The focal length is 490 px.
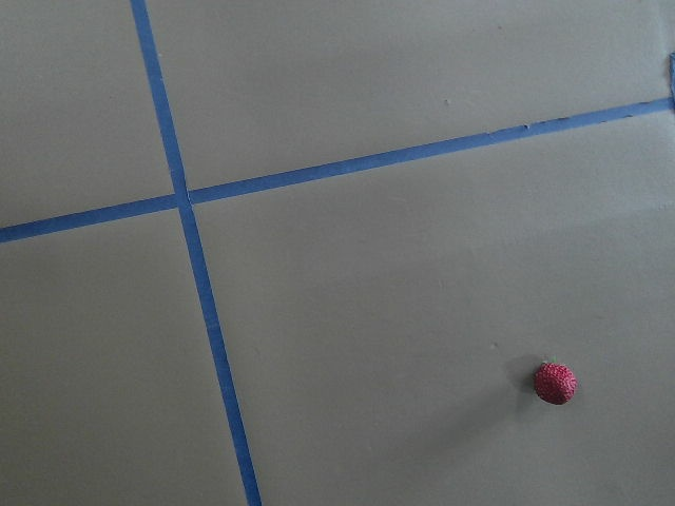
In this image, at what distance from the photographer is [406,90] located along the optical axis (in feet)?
1.20

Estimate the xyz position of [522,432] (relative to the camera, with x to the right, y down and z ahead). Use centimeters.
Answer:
(14.6, 14.0, 38.9)

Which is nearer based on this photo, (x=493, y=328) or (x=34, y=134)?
(x=34, y=134)

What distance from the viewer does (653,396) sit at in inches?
15.87

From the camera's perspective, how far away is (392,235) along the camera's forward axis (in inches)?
14.52

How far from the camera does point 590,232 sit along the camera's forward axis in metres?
0.39

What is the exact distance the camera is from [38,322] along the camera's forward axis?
0.34m

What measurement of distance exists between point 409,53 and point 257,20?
113 mm

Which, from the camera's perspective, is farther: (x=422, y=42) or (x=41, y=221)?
(x=422, y=42)

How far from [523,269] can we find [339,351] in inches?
6.21

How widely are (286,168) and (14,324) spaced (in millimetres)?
216

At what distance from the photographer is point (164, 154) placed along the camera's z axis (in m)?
0.34

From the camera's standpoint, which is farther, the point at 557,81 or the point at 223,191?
the point at 557,81

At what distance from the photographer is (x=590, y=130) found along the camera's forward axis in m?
0.39

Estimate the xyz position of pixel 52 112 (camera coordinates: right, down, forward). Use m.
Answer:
(-0.195, -0.098, 0.334)

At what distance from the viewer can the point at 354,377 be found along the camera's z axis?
36.8 centimetres

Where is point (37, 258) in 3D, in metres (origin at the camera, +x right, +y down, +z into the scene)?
(-0.206, 0.002, 0.335)

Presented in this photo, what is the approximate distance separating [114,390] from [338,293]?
0.17 m

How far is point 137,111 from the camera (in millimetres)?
341

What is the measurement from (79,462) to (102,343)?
8.5cm

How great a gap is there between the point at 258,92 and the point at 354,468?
28.8cm
